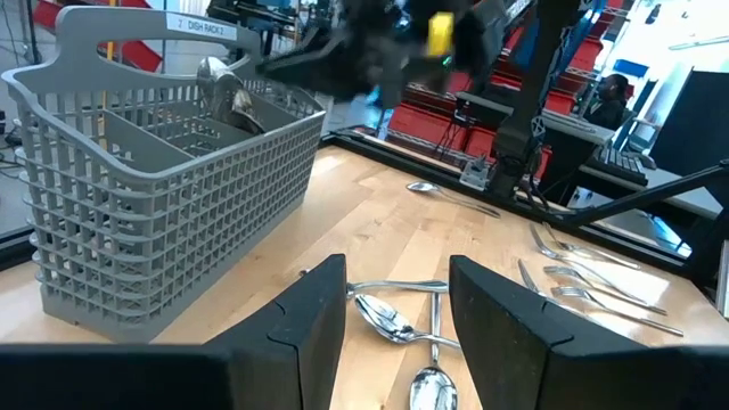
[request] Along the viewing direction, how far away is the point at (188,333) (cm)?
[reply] 27.8 cm
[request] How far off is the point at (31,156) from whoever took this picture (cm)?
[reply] 20.5 cm
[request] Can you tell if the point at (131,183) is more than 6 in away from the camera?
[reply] yes
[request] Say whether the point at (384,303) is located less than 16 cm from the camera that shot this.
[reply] no
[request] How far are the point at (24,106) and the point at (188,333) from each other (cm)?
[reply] 17.7 cm
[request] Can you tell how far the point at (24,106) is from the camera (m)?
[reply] 0.198 m
